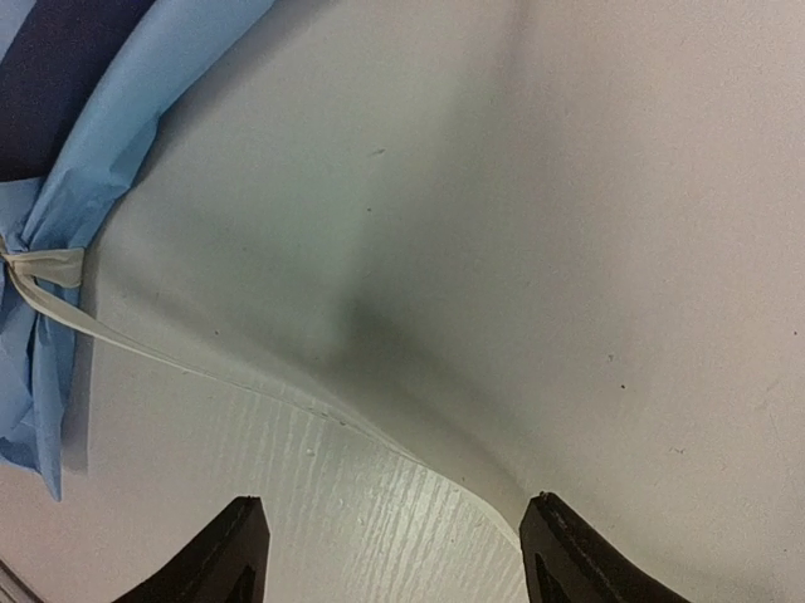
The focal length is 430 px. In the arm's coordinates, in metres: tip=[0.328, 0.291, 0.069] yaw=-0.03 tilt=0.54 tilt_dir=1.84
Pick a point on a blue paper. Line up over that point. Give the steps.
Blue paper: pixel (59, 212)
Going straight down, the gripper lands at: (430, 442)
Error right in the picture ≈ -0.161 m
Error up in the picture ≈ 0.096 m
Picture right, in the arm's axes = (cos(yaw), sin(yaw)) = (cos(-0.03), sin(-0.03)) = (1.000, -0.030)
Picture up, in the arm's axes = (-sin(yaw), cos(yaw)) = (0.030, 1.000)
Move = error right × picture right + error up × picture up = -0.161 × (1.000, -0.030) + 0.096 × (0.030, 1.000) = (-0.158, 0.101) m
Target = tip + move = (0.328, 0.291) + (-0.158, 0.101) = (0.170, 0.392) m
Length of the move = √((-0.158)² + 0.101²) = 0.188 m
Already lined up (within 0.02 m)? 0.188 ≥ 0.02, so no
